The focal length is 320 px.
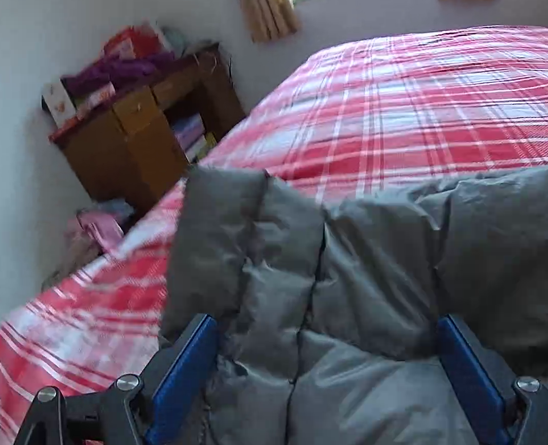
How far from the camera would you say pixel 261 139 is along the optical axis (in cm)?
48.9

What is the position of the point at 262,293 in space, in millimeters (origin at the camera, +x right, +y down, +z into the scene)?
(-5, 28, 124)

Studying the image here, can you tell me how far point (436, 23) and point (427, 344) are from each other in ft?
7.004

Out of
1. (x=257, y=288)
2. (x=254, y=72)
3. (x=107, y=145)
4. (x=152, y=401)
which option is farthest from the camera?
(x=254, y=72)

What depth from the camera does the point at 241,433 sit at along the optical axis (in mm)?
90

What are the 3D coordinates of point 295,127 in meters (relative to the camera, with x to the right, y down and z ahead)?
(0.030, -0.144, 0.468)

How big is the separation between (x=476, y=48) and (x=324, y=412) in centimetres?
86.8

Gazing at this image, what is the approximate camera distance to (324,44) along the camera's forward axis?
185.6cm

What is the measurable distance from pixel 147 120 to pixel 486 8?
2.093m

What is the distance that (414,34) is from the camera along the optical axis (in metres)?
0.966

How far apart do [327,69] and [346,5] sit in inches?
52.46

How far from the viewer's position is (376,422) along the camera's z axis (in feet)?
0.253

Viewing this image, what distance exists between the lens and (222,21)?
1.932 meters

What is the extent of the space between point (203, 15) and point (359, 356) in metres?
2.477

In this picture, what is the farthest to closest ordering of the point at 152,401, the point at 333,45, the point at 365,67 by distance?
the point at 333,45 > the point at 365,67 > the point at 152,401

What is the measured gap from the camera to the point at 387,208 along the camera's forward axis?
0.424 ft

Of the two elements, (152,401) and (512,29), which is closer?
(152,401)

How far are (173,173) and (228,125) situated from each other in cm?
69.9

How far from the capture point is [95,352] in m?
0.246

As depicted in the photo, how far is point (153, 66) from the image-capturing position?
1.492 meters

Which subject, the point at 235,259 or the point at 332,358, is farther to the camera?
the point at 235,259

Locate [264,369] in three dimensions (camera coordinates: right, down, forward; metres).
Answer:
(-0.005, 0.054, 0.108)

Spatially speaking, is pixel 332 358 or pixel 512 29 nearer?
pixel 332 358
